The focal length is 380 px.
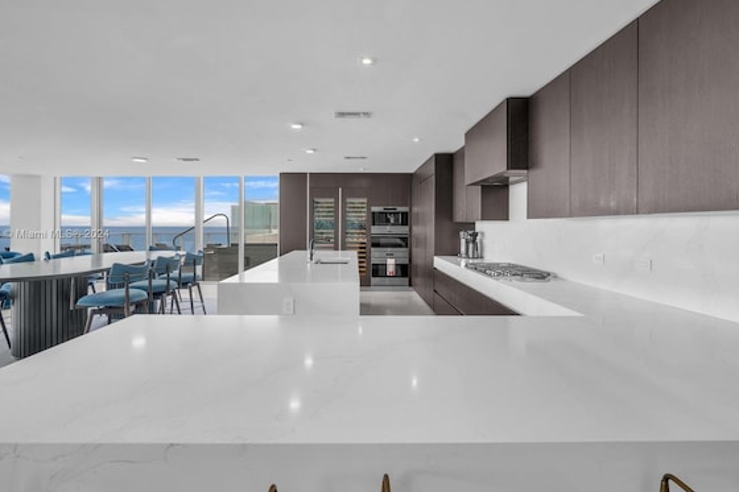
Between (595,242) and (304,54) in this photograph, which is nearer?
(304,54)

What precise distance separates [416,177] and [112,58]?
5.70m

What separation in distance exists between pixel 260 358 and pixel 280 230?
6.88m

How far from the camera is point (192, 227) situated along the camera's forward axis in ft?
27.2

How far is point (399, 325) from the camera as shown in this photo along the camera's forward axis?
1.44 meters

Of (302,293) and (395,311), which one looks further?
(395,311)

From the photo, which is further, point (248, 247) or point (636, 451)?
point (248, 247)

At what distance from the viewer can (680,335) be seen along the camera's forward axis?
4.79 feet

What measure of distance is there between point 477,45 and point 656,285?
1667mm

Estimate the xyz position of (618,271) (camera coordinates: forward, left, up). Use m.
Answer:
(2.46, -1.56, -0.15)

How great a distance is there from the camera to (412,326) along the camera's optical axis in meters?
1.42

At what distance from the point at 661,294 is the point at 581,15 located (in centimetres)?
151

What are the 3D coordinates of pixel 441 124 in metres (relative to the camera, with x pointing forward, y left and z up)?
(3.99, -0.75, 1.27)

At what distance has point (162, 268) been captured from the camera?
4.60 meters

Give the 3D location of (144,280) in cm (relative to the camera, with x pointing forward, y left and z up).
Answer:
(498, 294, -44)

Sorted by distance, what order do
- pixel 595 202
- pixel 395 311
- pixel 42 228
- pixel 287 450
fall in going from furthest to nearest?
pixel 42 228 → pixel 395 311 → pixel 595 202 → pixel 287 450

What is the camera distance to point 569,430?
0.72 m

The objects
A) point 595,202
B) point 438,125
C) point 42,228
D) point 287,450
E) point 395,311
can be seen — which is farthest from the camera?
point 42,228

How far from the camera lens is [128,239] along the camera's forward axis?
27.9ft

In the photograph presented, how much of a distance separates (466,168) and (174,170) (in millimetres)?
5653

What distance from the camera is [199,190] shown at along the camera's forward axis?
821 cm

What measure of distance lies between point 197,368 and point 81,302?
3.69m

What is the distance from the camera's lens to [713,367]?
110cm
